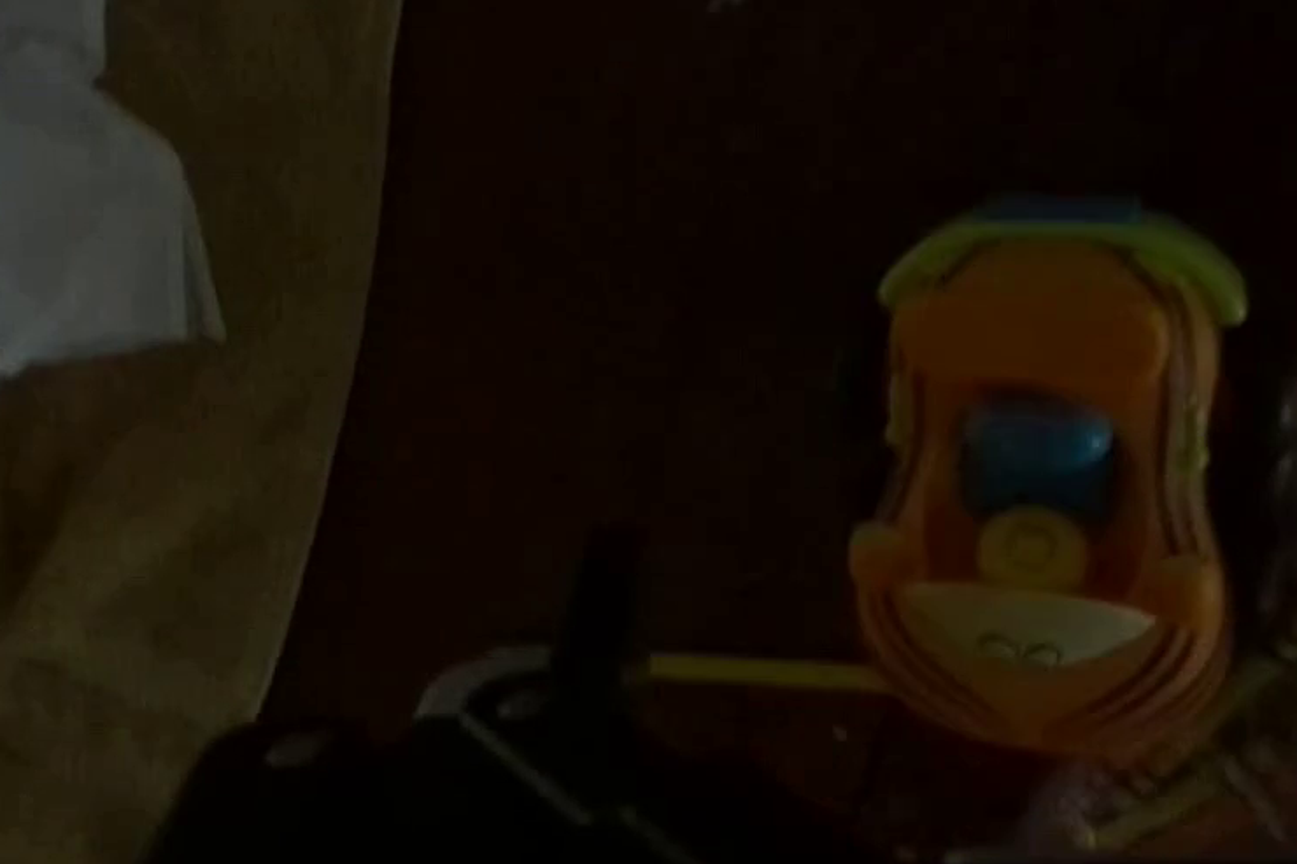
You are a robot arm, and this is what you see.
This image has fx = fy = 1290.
**Let me know whether the toy car at [1047, 496] exceeds 0.14 m in width.**
No

**Whats the length of the toy car at [1047, 496]
[m] Just the number.**
0.106

**How far are the thin yellow stick at [758, 673] and the toy car at [1047, 496] from each other? [m] Just the number.**
0.119

**Work out how far the toy car at [1047, 496] is from the camera's viewpoint. [m] Just the number.**
0.238

